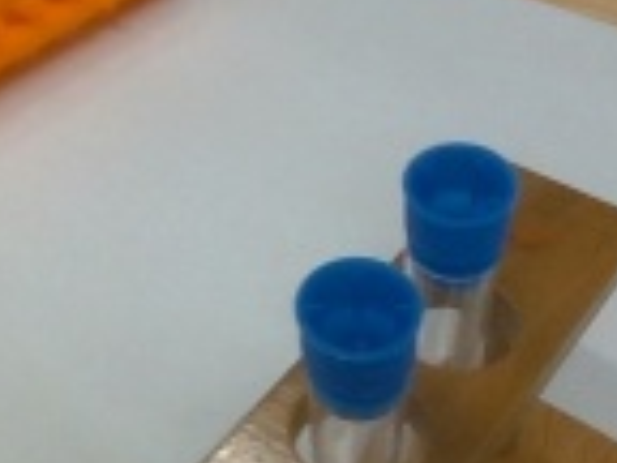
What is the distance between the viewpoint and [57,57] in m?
0.387

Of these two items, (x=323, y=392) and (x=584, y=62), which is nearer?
(x=323, y=392)

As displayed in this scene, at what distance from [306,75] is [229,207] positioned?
0.082 metres

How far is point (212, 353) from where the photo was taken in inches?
10.83

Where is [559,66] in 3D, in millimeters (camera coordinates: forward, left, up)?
(377, -96, 65)

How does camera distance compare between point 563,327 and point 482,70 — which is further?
point 482,70

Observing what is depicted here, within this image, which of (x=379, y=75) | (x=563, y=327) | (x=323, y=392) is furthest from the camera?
(x=379, y=75)

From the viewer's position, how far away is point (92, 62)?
384 millimetres

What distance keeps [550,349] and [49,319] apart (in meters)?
0.168

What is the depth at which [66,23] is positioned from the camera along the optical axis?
37.8cm

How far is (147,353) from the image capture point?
275 mm

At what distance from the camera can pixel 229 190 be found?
1.071 ft

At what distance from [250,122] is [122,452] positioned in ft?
0.485

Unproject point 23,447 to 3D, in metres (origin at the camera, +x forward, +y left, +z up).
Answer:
(0.251, 0.079, -0.060)

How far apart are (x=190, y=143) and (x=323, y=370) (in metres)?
0.236

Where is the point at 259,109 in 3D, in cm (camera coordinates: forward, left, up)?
(36.0, 2.0, 4.7)

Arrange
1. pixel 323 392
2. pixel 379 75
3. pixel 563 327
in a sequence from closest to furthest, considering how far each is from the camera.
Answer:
pixel 323 392, pixel 563 327, pixel 379 75

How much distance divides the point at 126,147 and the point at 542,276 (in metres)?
0.202

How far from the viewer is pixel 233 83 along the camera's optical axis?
37.1 cm

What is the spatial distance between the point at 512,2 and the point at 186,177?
173 millimetres

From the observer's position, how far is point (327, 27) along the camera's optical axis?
1.315 ft

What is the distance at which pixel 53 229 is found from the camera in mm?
313
